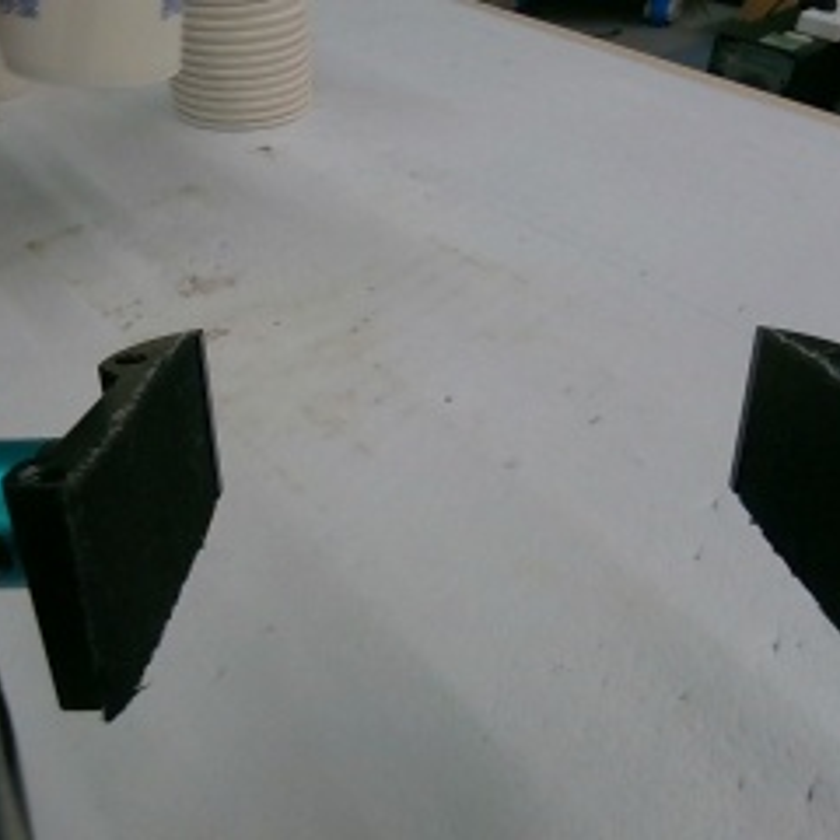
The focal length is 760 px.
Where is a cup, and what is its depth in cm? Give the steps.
Pixel: (75, 43)
Opposite edges: (1, 43), (180, 43)
Size in pixels = 180 - 1 = 179 px
True size ≈ 4.9 cm
Depth = focal length × true size / size in pixels = 760 × 4.9 / 179 = 20.8 cm
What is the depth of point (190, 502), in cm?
10.0
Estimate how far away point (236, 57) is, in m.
0.355
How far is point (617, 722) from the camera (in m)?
0.161
